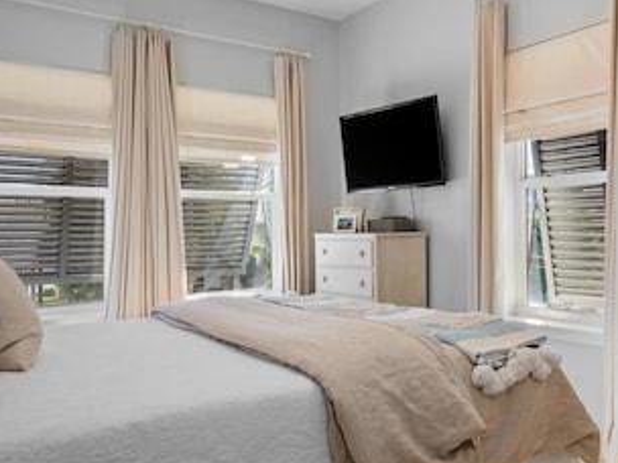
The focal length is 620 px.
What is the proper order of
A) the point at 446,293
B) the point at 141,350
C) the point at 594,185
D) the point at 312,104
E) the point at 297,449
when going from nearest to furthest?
the point at 297,449, the point at 141,350, the point at 594,185, the point at 446,293, the point at 312,104

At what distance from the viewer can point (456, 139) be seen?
12.5 feet

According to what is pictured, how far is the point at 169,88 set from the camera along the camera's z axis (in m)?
4.31

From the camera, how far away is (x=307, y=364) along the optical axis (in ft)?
5.31

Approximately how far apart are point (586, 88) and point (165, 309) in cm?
223

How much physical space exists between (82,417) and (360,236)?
276 cm

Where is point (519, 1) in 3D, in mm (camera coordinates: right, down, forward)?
(1177, -1288, 3322)

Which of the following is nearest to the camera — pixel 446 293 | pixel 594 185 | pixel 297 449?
pixel 297 449

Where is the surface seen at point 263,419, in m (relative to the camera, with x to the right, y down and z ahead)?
(-0.09, 0.43, 1.44)

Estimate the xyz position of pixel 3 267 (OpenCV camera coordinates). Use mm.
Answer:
(-884, 107, 2048)

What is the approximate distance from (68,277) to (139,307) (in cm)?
50

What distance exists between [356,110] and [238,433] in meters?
3.72

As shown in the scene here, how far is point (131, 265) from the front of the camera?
4.12m

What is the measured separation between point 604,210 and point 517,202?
609mm

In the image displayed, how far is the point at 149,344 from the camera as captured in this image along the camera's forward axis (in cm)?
221

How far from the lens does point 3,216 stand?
4088mm

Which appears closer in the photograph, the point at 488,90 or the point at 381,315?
the point at 381,315

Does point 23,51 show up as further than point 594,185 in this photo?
Yes

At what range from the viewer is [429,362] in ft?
5.48

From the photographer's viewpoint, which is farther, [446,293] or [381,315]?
[446,293]

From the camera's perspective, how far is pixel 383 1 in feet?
14.8

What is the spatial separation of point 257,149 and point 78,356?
2843 millimetres

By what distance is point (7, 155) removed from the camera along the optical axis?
160 inches
